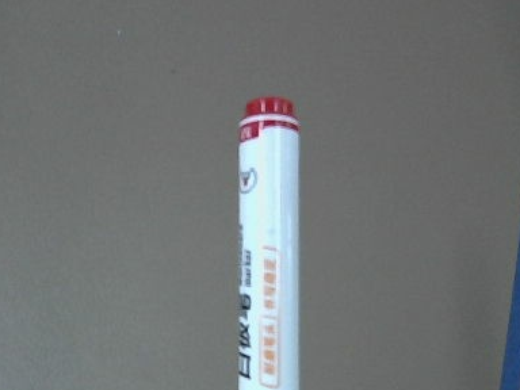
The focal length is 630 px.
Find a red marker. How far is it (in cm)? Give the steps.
Location: (268, 360)
Edge pixels: (239, 340), (297, 340)
Size in pixels = 297 - 239 = 58 px
Real size ≈ 1.3 cm
Distance = focal length * real size / size in pixels = 630 * 1.3 / 58 = 14.1 cm
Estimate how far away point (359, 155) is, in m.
0.305
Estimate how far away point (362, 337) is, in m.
0.334
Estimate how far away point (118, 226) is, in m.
0.331
